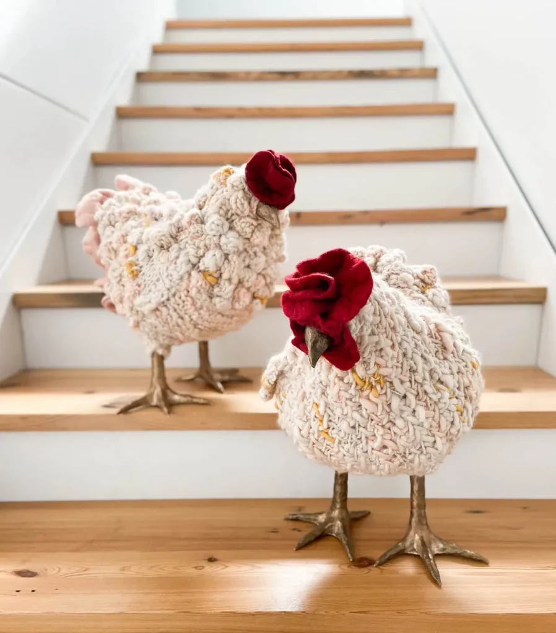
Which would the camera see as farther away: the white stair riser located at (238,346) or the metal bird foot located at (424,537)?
The white stair riser sits farther back.
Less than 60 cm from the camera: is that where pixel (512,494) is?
No
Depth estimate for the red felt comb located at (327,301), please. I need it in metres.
It's roughly 0.778 m from the lens.
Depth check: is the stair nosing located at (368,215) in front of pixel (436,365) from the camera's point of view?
No
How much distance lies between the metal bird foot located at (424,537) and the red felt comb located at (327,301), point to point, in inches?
I get 17.8 in.
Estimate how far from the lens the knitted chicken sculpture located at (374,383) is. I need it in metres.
I'd estimate 0.855 m.
